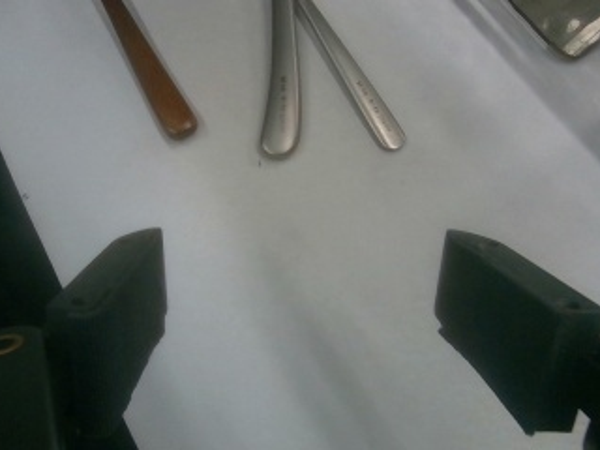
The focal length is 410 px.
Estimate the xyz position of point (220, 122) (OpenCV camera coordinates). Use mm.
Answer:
(-38, -49, 193)

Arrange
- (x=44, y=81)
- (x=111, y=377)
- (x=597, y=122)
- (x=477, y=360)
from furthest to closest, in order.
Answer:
(x=597, y=122)
(x=44, y=81)
(x=477, y=360)
(x=111, y=377)

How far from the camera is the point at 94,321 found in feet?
0.206

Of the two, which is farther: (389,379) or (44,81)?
(44,81)

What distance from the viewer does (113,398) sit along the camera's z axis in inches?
2.70

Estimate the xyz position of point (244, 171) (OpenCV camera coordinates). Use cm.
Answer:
(-2.6, -2.5, 18.8)

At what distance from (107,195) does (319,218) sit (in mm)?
97

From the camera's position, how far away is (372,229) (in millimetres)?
186

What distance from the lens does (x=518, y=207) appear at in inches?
7.73

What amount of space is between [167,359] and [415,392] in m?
0.102

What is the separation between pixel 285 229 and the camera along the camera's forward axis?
0.598 feet

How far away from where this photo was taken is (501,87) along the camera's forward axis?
0.214m

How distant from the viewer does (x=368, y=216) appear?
188 millimetres

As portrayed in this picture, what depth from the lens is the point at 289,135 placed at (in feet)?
0.623

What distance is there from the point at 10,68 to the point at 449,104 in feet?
0.719

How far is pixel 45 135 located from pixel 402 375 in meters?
0.193

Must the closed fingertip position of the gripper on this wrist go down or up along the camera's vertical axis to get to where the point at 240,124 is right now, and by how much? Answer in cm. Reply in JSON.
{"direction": "up", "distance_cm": 5.5}

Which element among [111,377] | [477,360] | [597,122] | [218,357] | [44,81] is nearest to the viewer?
[111,377]

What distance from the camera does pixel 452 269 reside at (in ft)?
0.318

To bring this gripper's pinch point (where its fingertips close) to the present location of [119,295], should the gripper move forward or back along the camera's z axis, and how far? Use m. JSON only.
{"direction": "back", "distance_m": 0.042}

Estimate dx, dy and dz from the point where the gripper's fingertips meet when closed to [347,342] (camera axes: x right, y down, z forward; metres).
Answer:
(0.021, 0.042, 0.059)

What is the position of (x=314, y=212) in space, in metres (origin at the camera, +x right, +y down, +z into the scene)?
(0.006, -0.005, 0.186)

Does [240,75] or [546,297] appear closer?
[546,297]

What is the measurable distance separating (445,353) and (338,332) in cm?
4.5

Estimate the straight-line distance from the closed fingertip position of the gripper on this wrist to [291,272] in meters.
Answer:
0.066

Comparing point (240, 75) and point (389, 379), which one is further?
point (240, 75)

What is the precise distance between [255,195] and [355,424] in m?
0.104
